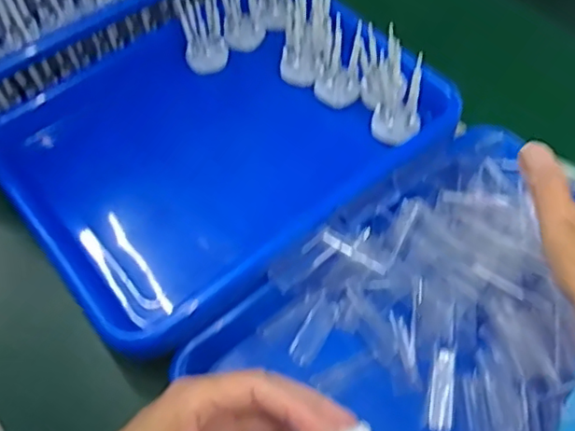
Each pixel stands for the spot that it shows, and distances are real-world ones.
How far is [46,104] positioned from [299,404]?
13.44 inches

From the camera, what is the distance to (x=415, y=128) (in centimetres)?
47.1

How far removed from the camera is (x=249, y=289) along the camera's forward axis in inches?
16.45

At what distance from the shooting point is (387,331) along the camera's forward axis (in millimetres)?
416

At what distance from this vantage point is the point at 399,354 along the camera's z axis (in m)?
0.41

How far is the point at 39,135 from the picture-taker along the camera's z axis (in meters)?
0.50

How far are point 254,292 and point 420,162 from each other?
0.17 m

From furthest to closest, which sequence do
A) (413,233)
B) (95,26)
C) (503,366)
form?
(95,26) → (413,233) → (503,366)

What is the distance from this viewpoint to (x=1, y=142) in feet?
1.59

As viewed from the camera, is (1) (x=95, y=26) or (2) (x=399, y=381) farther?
(1) (x=95, y=26)

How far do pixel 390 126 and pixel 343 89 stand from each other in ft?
0.17

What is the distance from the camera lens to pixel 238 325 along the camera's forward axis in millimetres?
419

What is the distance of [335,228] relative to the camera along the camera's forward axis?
1.410 feet

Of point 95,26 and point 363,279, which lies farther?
point 95,26

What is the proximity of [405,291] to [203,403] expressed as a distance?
17.8cm

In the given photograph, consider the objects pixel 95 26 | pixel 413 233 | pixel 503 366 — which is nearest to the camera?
pixel 503 366

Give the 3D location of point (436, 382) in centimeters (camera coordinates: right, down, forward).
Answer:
(10.1, 11.3, 39.9)

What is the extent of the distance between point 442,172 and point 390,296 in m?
0.11

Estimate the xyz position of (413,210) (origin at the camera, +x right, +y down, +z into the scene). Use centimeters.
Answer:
(9.5, -0.4, 44.0)

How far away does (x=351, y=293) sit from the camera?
42.1cm

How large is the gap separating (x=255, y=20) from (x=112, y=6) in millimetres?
125

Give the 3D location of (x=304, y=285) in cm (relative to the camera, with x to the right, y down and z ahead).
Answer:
(1.3, 5.1, 42.7)

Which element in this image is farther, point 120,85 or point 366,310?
point 120,85
